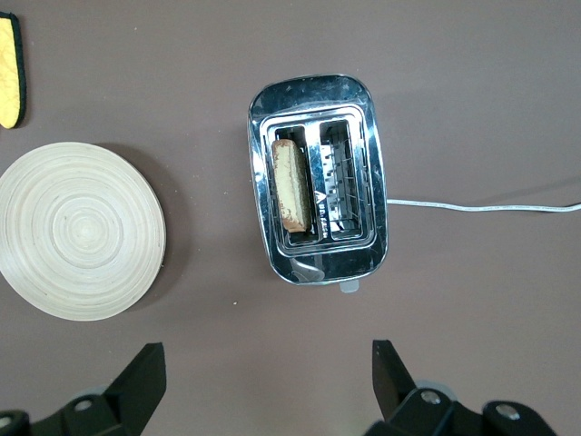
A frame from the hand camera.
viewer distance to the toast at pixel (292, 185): 38.5 centimetres
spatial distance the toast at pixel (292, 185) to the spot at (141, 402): 28.5 centimetres
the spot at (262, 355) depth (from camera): 63.8 centimetres
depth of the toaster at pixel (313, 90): 40.3 centimetres
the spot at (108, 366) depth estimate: 65.2 centimetres
